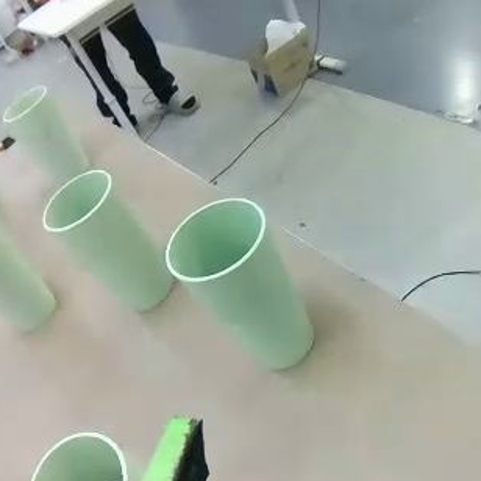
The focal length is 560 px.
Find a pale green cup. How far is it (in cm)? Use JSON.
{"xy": [263, 316], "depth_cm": 47.8}
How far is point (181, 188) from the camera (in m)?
0.805
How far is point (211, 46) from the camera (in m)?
3.353
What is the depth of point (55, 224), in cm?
57.8
